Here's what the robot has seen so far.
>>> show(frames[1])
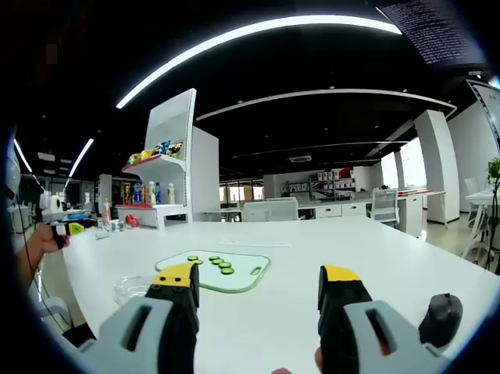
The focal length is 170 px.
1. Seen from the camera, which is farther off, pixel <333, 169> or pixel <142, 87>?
Pixel <333, 169>.
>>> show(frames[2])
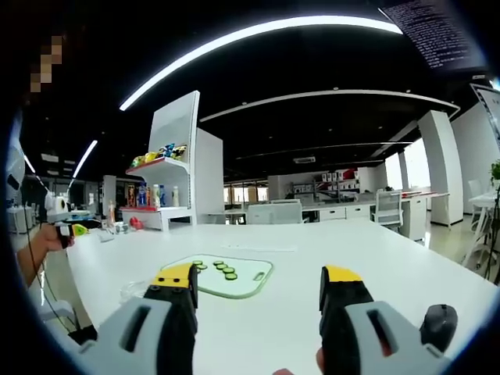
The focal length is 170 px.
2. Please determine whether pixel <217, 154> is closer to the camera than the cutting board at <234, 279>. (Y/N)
N.
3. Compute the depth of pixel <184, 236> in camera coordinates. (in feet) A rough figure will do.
About 3ft.
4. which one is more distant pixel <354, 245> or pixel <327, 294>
Pixel <354, 245>.
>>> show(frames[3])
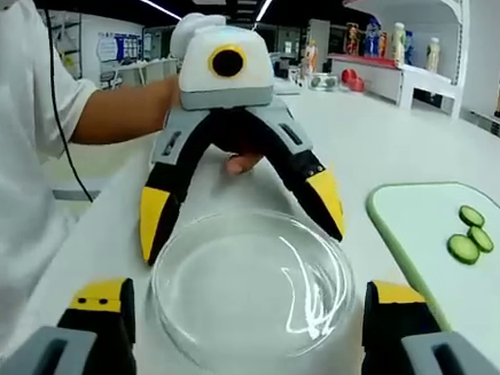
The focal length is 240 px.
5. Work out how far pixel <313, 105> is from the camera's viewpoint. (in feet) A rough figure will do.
About 2ft.
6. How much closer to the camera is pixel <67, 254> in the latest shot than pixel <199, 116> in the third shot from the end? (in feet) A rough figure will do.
10ft.
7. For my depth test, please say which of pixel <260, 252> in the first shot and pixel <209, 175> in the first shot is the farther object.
Pixel <209, 175> in the first shot.
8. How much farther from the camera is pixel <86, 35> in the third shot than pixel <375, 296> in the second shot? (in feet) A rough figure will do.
12ft.
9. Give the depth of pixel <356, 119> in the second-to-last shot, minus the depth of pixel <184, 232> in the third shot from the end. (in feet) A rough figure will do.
8ft.
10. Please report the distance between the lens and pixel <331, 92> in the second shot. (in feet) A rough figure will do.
About 7ft.
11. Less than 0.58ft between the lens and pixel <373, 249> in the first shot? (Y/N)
N.
